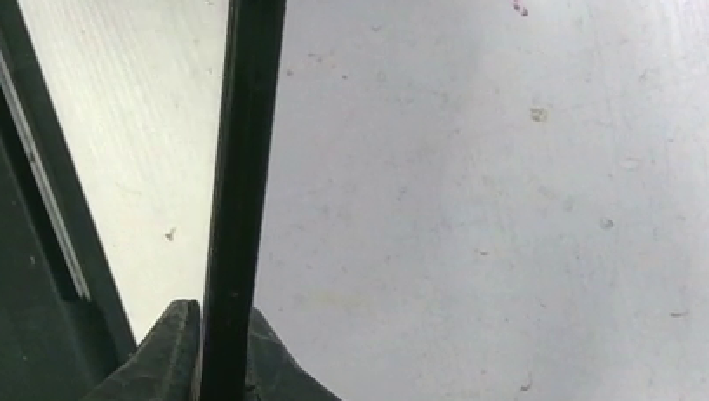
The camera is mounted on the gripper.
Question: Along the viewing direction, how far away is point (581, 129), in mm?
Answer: 263 mm, roughly.

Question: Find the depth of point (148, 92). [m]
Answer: It's 0.304 m away.

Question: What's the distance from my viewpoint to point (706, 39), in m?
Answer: 0.246 m or so.

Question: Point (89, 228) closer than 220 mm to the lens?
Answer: no

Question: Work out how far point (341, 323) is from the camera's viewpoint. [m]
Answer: It's about 0.307 m away.

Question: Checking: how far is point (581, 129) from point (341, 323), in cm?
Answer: It comes to 11.6 cm.

